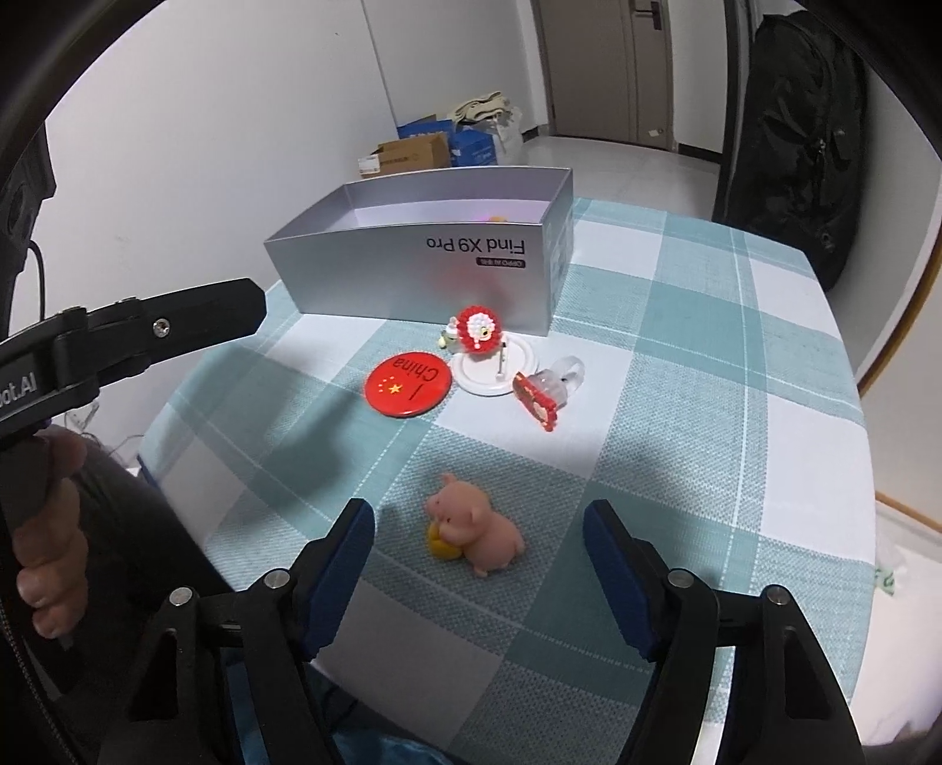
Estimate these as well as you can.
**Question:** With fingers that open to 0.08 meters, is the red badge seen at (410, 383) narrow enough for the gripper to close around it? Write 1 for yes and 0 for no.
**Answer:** 1

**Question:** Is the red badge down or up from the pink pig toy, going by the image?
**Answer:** Up

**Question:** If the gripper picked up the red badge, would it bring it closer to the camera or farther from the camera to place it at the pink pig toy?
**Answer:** Closer

